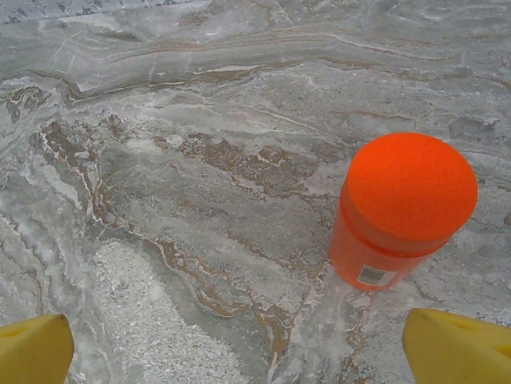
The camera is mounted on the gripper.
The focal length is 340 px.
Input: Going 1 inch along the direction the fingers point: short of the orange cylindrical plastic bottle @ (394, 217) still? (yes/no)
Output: yes
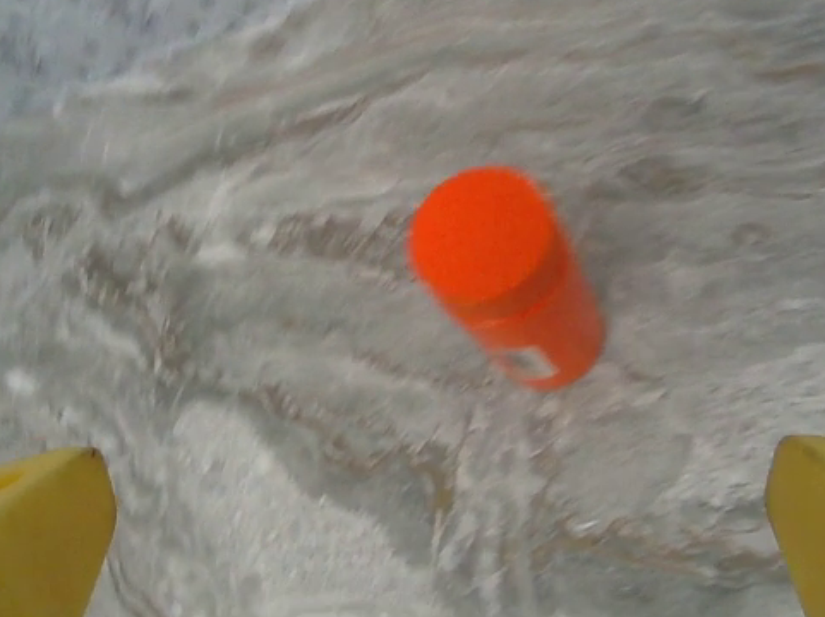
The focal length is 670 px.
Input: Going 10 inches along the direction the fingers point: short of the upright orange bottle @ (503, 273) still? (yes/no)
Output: no
